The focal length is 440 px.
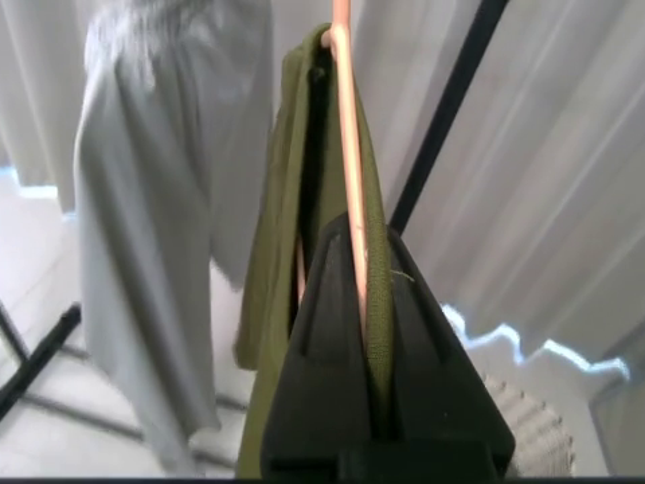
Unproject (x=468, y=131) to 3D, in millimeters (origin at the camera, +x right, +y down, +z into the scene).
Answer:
(356, -271, 1050)

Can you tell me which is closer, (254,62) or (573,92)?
(254,62)

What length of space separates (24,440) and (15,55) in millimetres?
1020

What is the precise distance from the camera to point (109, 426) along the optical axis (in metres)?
1.04

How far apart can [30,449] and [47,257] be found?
58.9 centimetres

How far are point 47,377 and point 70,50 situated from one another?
0.87m

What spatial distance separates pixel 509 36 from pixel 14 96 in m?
1.38

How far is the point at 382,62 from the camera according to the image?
96.2cm

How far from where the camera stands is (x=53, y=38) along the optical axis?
1.14 metres

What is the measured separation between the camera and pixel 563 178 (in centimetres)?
106.3

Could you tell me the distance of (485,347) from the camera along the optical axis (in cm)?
146.8

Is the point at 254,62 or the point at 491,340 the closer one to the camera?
the point at 254,62

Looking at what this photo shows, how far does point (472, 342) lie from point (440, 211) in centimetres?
51.8

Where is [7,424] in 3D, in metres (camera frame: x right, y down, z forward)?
(-0.737, 0.427, 0.997)

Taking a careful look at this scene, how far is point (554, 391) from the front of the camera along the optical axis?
141.2 cm

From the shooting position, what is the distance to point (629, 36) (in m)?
0.84

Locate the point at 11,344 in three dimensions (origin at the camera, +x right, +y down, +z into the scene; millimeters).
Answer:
(-726, 240, 996)

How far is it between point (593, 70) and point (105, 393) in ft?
4.44

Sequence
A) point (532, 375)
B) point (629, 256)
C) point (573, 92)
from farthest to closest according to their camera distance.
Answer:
point (532, 375) → point (629, 256) → point (573, 92)

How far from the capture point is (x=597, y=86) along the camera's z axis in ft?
2.99

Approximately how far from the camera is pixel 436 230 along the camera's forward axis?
1.28m

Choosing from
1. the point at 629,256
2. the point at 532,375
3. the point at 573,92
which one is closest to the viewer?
the point at 573,92

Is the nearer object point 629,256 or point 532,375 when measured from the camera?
point 629,256
